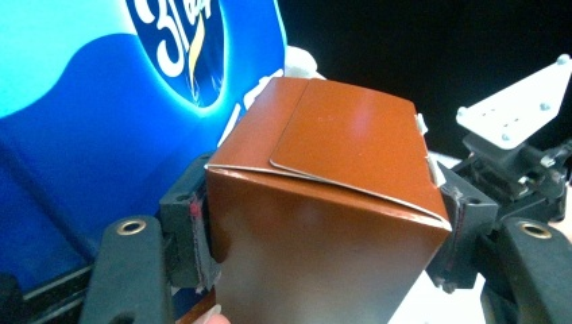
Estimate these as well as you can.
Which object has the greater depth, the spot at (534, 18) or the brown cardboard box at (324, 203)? the spot at (534, 18)
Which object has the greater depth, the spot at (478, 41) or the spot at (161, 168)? the spot at (478, 41)
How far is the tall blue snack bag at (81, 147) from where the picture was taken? about 60 mm
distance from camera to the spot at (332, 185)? about 72 mm
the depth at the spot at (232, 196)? about 74 mm
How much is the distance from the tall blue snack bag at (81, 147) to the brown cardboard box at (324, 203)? about 53 mm
